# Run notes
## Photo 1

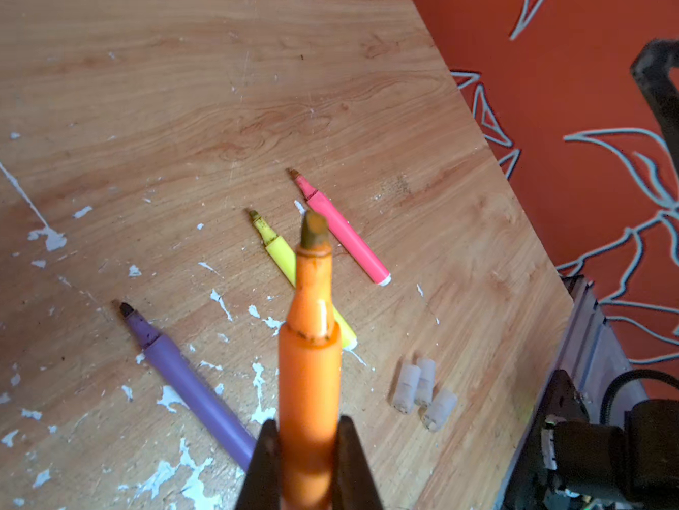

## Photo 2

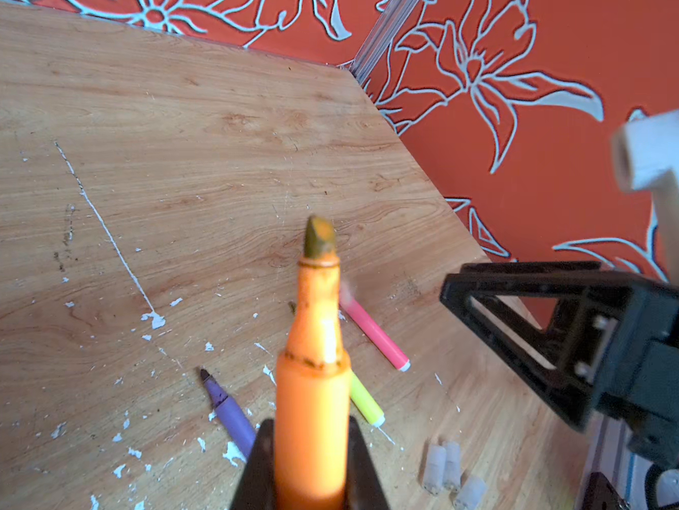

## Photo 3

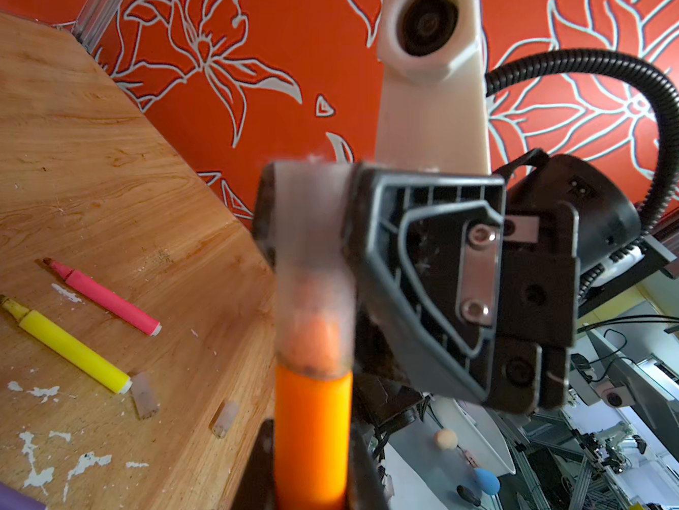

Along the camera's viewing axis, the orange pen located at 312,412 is 66 millimetres out.
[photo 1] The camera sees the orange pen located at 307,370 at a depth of 70 millimetres.
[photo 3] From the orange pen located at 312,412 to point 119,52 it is 846 millimetres.
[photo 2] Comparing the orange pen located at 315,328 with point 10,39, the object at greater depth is point 10,39.
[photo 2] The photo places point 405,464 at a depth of 317 millimetres.
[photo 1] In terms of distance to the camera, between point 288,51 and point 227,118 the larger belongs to point 288,51.
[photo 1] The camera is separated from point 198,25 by 266 millimetres.
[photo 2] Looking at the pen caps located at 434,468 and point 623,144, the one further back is the pen caps located at 434,468.
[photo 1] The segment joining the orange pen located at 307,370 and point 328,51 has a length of 372 millimetres.
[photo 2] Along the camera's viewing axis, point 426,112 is 722 millimetres out.
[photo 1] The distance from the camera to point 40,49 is 188 millimetres.
